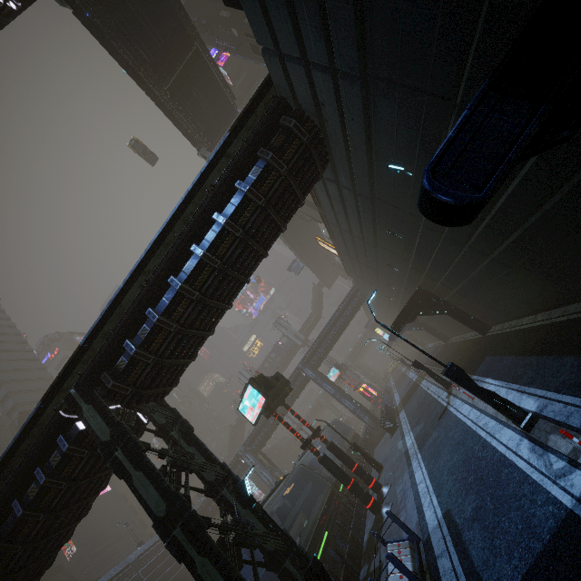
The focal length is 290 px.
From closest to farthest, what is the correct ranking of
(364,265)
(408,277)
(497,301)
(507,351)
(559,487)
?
1. (559,487)
2. (507,351)
3. (497,301)
4. (408,277)
5. (364,265)

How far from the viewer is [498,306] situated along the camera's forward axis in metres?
15.2

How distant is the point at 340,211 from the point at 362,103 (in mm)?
8696

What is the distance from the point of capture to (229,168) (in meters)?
9.99

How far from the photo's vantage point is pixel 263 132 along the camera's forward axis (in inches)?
393

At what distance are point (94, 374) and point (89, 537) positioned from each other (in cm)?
4975

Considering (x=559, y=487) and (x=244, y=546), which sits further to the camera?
(x=244, y=546)

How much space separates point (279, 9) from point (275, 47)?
4.15 ft

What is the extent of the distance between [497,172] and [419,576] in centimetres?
1057

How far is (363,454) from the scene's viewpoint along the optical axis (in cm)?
2108

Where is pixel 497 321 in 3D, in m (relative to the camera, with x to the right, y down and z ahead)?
(12.38, 1.87, 17.34)

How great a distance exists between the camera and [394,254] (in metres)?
18.1

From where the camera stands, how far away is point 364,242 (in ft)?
63.5

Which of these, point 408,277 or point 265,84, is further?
point 408,277

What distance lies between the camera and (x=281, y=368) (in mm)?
64812

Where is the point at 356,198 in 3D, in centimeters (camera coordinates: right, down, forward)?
(315, -440, 1388)

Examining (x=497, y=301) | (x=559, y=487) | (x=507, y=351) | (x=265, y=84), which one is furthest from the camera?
(x=497, y=301)

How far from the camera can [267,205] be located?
10.2 metres

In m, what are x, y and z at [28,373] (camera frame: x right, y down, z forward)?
(-50.49, 16.01, 56.00)

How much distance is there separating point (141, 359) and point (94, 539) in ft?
167

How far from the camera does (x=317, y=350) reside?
3819 centimetres

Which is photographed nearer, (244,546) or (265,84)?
(244,546)

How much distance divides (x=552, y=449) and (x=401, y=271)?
1459 cm
